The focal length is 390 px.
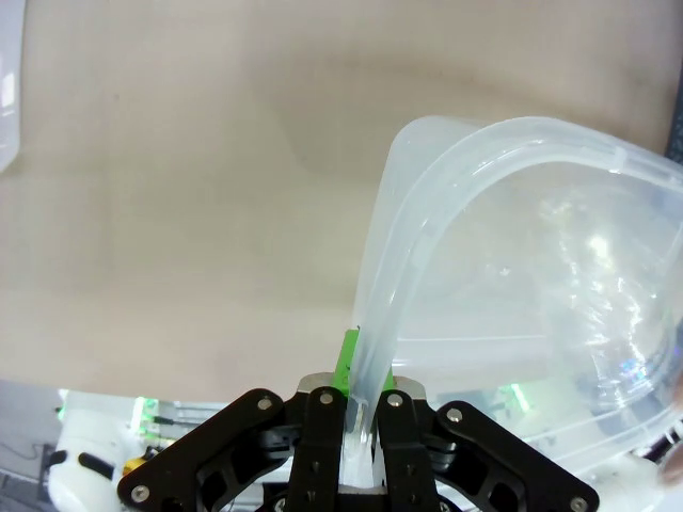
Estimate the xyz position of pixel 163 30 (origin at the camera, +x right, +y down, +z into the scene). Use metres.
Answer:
(-0.126, -0.164, 0.220)

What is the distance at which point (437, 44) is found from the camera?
0.255 m

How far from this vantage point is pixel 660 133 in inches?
12.55

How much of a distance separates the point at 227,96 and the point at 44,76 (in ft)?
0.519

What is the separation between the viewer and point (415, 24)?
0.245m

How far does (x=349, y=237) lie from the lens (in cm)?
33.1

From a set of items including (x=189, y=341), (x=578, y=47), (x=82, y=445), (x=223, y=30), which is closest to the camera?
(x=223, y=30)

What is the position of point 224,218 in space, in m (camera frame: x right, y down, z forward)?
(-0.095, -0.035, 0.304)

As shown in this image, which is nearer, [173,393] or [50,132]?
[50,132]

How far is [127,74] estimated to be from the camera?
9.06 inches

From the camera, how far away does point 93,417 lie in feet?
1.516

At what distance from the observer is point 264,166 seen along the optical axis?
0.944 feet

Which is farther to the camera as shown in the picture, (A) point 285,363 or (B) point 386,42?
(A) point 285,363

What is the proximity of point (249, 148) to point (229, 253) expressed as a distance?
9.3 centimetres

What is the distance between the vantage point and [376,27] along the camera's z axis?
9.59 inches

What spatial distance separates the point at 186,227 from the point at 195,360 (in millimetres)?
154

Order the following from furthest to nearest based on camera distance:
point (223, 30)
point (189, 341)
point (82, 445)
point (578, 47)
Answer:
point (82, 445)
point (189, 341)
point (578, 47)
point (223, 30)

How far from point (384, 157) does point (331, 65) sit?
84mm

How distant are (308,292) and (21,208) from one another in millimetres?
286

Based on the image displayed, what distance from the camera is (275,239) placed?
1.055ft

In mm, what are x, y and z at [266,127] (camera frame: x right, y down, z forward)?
(-56, -99, 272)

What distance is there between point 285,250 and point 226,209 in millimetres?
61
